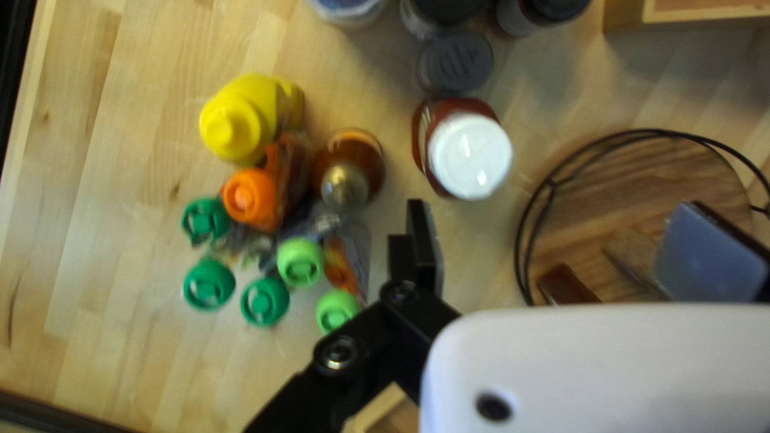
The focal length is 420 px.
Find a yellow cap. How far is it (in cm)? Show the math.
Pixel: (231, 125)
Edges: (214, 152), (253, 107)
Size in the image = √((253 - 214)² + (152 - 107)²) = 60 px
Real size ≈ 3.9 cm
Distance = focal length × real size / size in the image = 420 × 3.9 / 60 = 27.3 cm
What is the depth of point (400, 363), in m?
0.114
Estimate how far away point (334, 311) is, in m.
0.296
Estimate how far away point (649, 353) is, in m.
0.078
